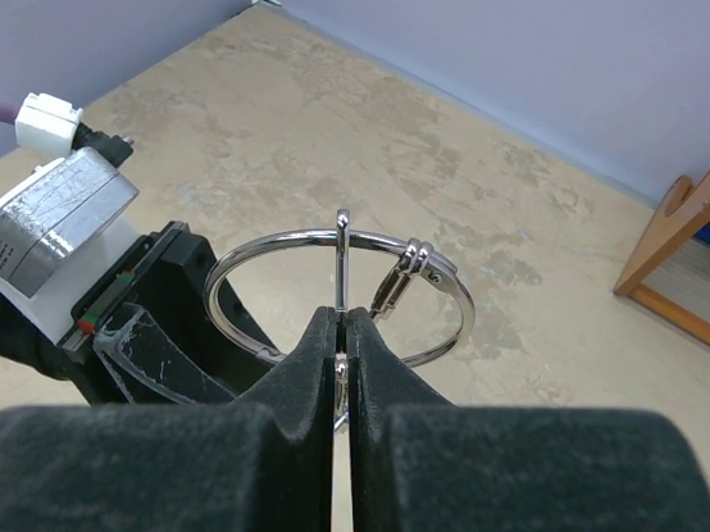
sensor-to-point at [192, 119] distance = 66 cm
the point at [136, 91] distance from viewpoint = 68 cm
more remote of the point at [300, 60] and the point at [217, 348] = the point at [300, 60]
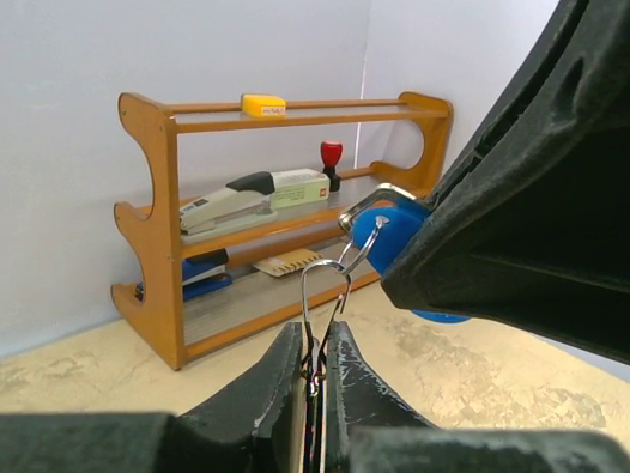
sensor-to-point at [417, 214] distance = 12 cm
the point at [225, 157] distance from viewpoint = 72 cm
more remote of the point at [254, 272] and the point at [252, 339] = the point at [254, 272]
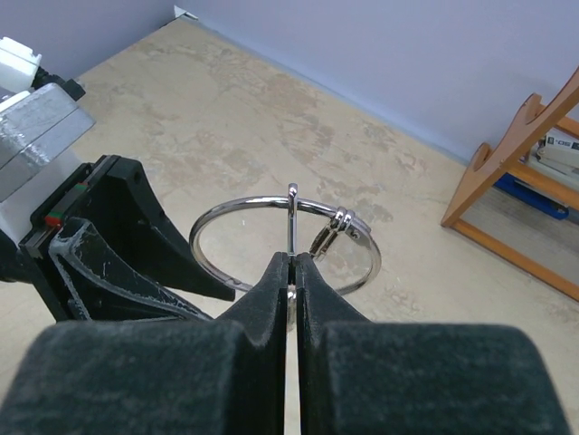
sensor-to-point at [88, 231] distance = 18 cm
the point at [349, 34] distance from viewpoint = 62 cm
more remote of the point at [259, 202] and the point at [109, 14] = the point at [109, 14]
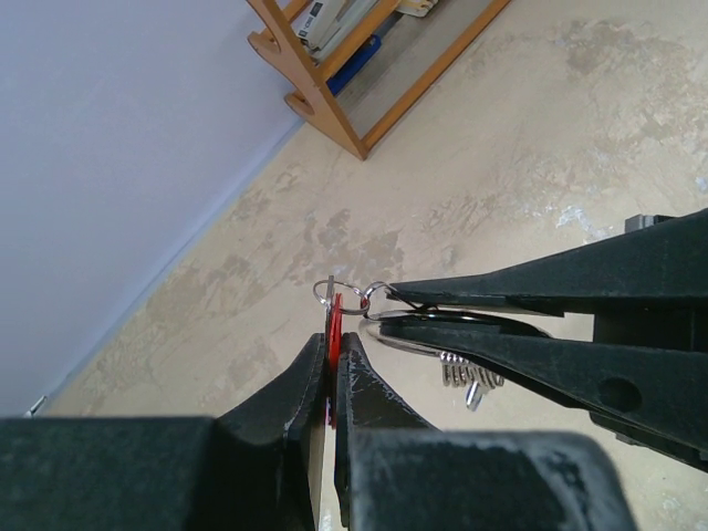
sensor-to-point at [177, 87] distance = 58 cm
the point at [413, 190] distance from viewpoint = 57 cm
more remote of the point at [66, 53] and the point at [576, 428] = the point at [66, 53]
